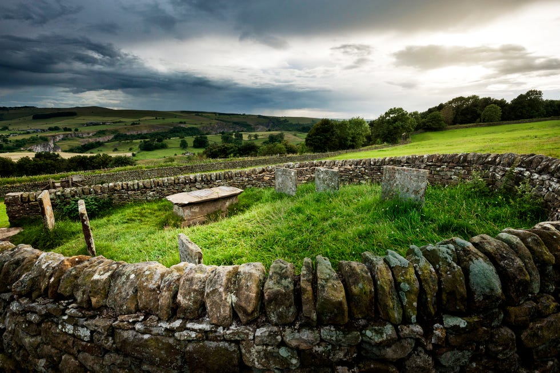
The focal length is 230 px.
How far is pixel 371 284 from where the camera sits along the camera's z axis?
1947 millimetres

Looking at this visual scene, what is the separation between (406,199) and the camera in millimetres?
5523

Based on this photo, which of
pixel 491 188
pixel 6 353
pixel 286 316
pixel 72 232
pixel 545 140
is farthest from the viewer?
pixel 545 140

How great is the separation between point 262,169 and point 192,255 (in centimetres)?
838

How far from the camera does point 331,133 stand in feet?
197

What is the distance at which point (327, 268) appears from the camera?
82.0 inches

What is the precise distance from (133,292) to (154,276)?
237mm

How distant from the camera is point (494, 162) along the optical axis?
21.2ft

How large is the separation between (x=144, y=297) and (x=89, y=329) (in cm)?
75

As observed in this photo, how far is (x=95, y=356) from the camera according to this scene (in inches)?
92.5

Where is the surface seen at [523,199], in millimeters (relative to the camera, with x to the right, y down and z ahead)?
(5191, 268, 4922)

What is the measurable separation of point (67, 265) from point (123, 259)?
3160mm

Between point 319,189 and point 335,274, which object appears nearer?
point 335,274

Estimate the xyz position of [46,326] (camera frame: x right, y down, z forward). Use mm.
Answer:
(-2601, 1560, 2574)

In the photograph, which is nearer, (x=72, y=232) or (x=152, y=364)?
(x=152, y=364)

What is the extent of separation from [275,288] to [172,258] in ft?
11.6

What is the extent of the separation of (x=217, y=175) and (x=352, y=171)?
6.68 m

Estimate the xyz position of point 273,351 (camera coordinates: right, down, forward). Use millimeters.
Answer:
(-55, 1386, 1939)

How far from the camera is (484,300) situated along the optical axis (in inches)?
75.7

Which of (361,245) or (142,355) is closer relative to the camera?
(142,355)

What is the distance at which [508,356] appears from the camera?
2.04 metres

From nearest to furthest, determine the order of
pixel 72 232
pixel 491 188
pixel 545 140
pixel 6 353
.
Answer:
pixel 6 353
pixel 491 188
pixel 72 232
pixel 545 140

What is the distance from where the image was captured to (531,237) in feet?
7.23
